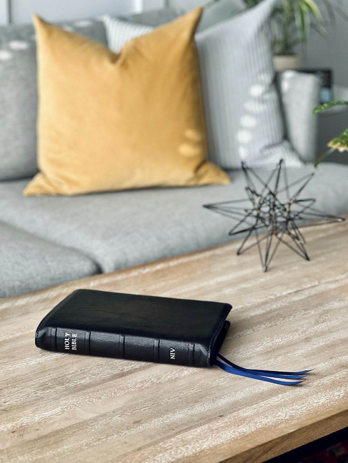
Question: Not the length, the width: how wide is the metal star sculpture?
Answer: about 0.210 meters

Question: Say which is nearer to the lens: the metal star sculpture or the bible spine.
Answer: the bible spine

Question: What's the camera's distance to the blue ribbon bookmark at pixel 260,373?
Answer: about 1.098 meters

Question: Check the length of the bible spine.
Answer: about 0.228 meters

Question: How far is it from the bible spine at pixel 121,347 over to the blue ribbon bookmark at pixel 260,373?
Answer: about 0.186 meters

